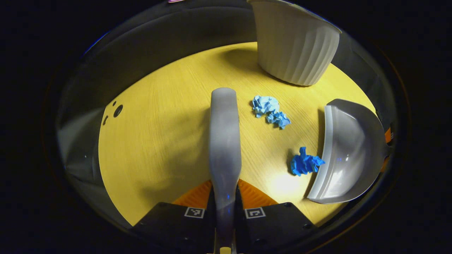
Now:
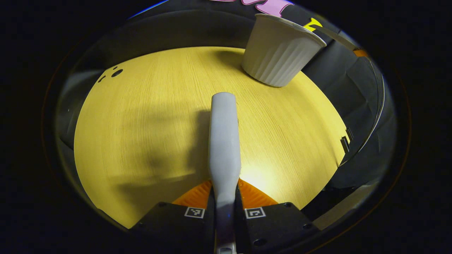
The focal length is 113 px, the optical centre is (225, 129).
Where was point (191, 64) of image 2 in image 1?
[197, 78]
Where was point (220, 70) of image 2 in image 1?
[234, 78]
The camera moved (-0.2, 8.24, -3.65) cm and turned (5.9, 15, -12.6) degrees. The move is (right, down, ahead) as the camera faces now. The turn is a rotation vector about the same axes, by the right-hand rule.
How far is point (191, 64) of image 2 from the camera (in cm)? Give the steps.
In image 1: (197, 78)
Lens distortion: too large to triangulate
Depth: about 27.0 cm
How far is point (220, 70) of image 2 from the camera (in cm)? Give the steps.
In image 1: (234, 78)
Lens distortion: too large to triangulate
Depth: about 28.0 cm
